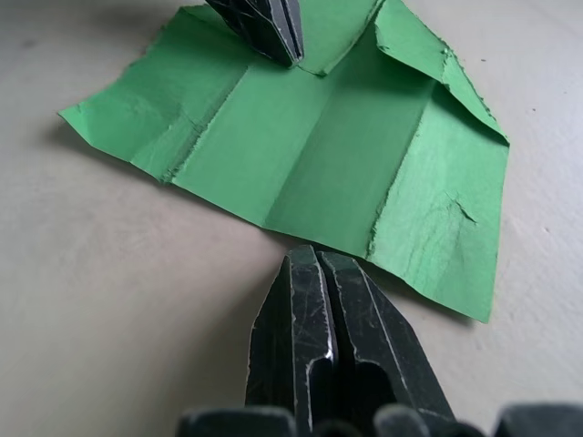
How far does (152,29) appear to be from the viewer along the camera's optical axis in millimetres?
150

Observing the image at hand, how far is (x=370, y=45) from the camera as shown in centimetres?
15.4

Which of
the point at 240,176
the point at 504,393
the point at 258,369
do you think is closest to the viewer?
the point at 258,369

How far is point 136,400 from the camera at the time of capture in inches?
3.43

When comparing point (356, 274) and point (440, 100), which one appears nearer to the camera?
point (356, 274)

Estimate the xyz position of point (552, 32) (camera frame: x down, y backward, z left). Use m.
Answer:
(-0.090, -0.174, -0.128)

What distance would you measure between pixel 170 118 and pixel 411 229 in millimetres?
92

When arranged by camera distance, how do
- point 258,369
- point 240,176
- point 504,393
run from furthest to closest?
point 240,176
point 504,393
point 258,369

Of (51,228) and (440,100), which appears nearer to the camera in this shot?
(51,228)

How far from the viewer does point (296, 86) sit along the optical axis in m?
0.141

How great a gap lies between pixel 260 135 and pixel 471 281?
0.277 feet

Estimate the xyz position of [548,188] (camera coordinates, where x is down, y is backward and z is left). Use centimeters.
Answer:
(-1.0, -13.0, -9.5)

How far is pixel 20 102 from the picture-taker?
0.405 ft

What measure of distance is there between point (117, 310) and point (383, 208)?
8.2cm

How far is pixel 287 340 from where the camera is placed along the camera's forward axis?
0.199 ft

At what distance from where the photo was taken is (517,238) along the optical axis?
4.63 inches

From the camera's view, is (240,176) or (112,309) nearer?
(112,309)

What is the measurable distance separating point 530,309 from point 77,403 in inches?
4.98

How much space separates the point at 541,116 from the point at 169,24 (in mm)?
163

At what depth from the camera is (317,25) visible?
0.519 ft

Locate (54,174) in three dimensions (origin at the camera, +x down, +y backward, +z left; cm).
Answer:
(-1.3, -11.5, 7.8)

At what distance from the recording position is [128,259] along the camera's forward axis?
0.105 metres
